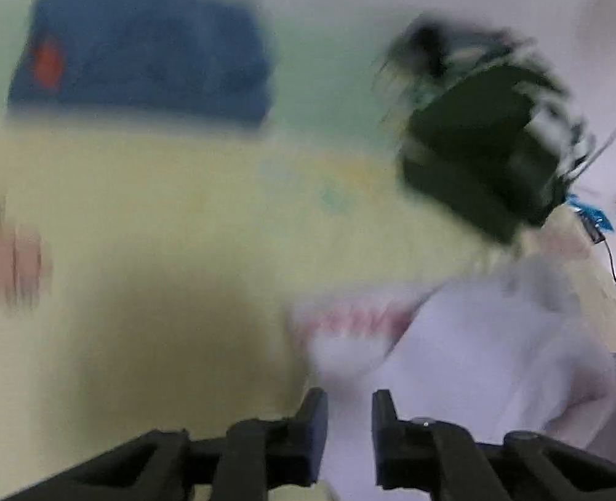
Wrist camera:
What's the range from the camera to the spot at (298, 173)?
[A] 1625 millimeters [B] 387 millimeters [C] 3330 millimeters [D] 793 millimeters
B
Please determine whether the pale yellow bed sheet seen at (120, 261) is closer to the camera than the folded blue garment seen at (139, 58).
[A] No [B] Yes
B
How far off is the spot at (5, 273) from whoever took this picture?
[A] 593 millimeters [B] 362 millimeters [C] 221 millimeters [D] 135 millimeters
C
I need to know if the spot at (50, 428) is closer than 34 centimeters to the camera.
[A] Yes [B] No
A
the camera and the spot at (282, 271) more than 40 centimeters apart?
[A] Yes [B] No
B
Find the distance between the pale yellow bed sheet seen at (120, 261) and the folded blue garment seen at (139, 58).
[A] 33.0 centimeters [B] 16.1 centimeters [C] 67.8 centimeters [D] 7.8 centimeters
B
